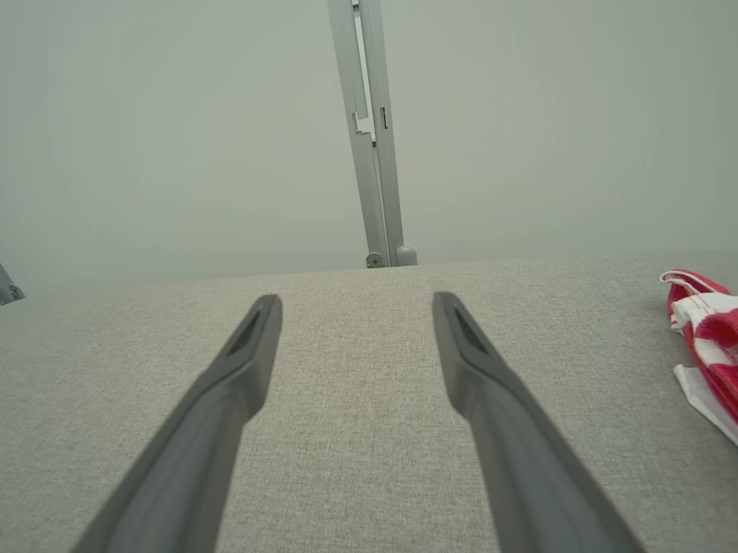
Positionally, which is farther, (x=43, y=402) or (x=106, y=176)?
(x=106, y=176)

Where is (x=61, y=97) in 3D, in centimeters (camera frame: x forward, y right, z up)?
(62.7, -54.8, 32.1)

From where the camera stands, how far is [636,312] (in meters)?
0.305

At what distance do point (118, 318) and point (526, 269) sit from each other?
437 millimetres

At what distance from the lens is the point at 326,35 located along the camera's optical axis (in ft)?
1.823

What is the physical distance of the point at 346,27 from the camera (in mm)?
547

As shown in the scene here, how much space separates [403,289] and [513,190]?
0.364 metres

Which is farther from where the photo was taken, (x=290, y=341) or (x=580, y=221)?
(x=580, y=221)

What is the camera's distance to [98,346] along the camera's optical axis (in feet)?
1.170

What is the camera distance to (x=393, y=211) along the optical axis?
0.682 metres

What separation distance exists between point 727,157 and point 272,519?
2.455ft

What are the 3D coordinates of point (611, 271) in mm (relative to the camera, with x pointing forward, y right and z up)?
(361, 222, 4)

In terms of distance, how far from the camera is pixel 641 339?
279 millimetres

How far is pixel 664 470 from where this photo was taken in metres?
0.199

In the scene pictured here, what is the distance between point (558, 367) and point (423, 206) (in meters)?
0.449

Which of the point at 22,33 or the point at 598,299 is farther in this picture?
the point at 22,33

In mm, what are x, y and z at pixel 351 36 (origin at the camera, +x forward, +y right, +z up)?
(553, -25, 353)

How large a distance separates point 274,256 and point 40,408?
48.9cm

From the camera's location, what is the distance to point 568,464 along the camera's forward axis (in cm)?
6.4

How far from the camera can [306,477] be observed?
0.714 feet

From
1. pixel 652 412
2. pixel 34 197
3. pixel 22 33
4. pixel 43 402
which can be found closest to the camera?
pixel 652 412

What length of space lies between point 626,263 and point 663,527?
0.254 meters

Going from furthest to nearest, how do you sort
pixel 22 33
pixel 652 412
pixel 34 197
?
pixel 34 197 > pixel 22 33 > pixel 652 412
